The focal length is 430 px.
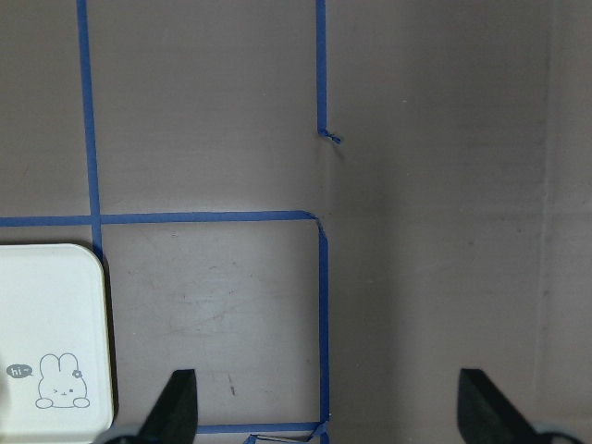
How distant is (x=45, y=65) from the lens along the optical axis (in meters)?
0.432

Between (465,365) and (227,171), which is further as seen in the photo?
(465,365)

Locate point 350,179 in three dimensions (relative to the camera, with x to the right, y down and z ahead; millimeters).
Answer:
(54, -46, 451)

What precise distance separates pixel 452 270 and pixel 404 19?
0.873ft

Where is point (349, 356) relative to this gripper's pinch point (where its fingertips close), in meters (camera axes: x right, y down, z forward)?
(0.044, 0.089, 0.313)

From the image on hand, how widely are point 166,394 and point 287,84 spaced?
36.9 centimetres

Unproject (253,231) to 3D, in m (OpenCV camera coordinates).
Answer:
(-0.047, 0.008, 0.455)

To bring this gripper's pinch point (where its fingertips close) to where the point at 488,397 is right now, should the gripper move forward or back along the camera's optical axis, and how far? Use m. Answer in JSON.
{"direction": "back", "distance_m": 0.035}

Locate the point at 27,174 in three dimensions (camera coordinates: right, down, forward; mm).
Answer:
(-281, -51, 444)

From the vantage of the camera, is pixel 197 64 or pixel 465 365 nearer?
pixel 197 64

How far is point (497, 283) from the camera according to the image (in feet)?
1.533

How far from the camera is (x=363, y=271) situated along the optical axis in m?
0.463

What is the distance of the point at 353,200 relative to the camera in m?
0.454

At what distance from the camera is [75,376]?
468 mm

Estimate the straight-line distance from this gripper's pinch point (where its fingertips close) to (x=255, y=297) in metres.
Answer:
0.310

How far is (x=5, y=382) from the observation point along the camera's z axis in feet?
1.532

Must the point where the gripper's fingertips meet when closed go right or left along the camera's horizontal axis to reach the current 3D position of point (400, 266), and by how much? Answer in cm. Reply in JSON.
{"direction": "right", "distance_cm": 9.7}

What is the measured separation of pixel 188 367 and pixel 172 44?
13.43 inches

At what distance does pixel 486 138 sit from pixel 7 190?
0.502 meters

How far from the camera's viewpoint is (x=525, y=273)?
1.532 ft

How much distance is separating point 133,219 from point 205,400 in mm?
214

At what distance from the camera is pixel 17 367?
46.6 centimetres

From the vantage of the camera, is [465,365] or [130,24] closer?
[130,24]

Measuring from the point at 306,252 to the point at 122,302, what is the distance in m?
0.205

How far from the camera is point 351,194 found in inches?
17.83
